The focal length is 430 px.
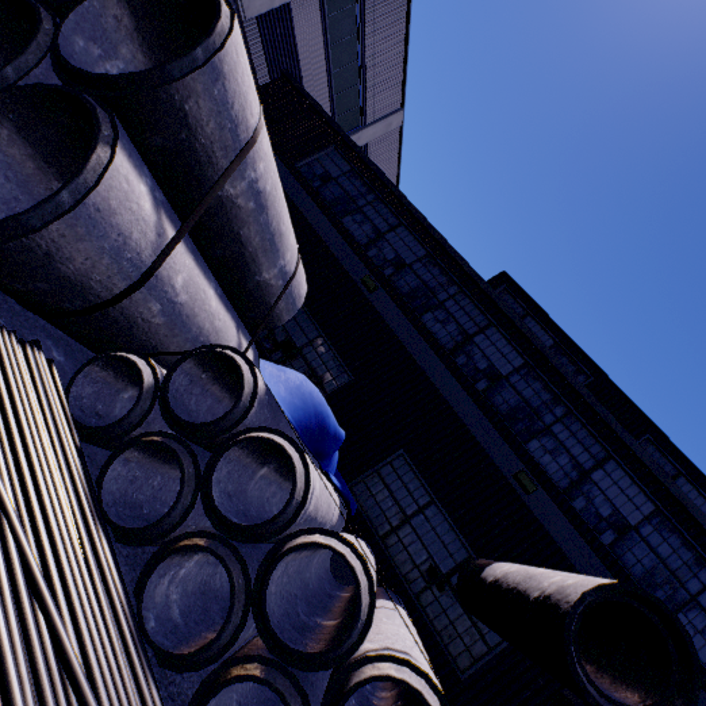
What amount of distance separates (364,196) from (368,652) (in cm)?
1170

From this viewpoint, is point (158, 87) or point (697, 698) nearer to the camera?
point (697, 698)

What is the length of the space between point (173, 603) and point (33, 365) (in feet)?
8.56

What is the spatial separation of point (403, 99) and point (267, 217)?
1992 centimetres

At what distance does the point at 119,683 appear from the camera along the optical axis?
2730 millimetres

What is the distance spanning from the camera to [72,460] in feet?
11.7

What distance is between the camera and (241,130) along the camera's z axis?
5.25m

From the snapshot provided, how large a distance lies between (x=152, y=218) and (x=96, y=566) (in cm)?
335

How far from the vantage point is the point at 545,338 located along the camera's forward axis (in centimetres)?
1407

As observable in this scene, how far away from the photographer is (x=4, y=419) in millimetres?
3178

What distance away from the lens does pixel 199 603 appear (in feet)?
15.5

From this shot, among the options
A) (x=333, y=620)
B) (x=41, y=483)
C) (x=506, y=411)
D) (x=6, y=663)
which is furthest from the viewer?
(x=506, y=411)

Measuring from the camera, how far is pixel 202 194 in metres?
5.56

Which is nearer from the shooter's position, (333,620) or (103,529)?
(103,529)

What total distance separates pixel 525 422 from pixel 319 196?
331 inches

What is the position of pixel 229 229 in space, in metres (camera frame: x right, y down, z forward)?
(-1.83, -1.83, 6.28)

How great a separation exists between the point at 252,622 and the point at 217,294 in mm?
4427

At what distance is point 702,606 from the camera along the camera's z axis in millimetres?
8538

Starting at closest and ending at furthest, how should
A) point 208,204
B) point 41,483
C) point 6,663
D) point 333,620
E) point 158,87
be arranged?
point 6,663
point 41,483
point 158,87
point 333,620
point 208,204

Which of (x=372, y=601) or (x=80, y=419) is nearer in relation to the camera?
(x=372, y=601)

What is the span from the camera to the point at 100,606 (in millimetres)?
3005

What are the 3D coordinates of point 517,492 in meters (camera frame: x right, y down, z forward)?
(3.45, 2.93, 9.32)

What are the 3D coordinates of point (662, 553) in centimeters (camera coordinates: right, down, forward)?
(611, 397, 891)
